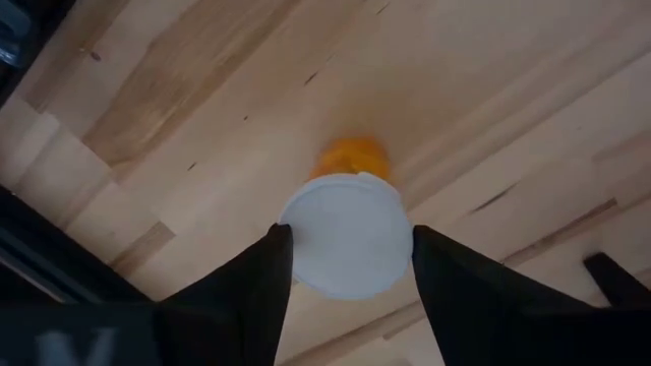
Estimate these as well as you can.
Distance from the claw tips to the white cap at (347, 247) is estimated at 7 mm.
